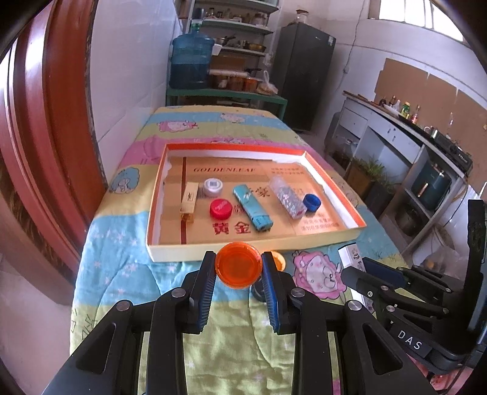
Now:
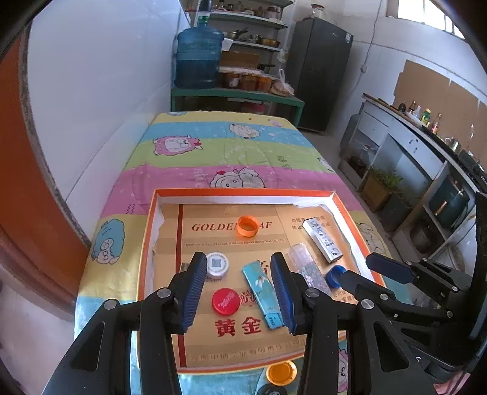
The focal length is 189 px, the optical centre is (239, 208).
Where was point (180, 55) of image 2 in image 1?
[175, 59]
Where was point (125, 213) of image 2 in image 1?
[139, 164]
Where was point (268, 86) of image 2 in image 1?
[253, 86]
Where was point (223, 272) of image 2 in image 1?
[218, 189]
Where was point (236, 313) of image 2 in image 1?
[229, 218]
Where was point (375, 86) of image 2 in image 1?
[356, 84]
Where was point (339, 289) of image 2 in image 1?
[317, 212]
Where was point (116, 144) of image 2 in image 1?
[130, 119]
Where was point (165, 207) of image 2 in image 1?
[172, 159]
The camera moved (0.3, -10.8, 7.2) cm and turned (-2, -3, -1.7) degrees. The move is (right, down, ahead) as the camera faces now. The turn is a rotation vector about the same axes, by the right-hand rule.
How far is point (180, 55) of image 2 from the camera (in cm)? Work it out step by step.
In image 1: (175, 59)
Lens distortion: too large to triangulate
Depth by eye ~ 73.7 cm
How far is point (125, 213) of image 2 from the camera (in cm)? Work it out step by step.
In image 1: (139, 164)
Lens distortion: too large to triangulate
Depth by eye ~ 24.8 cm
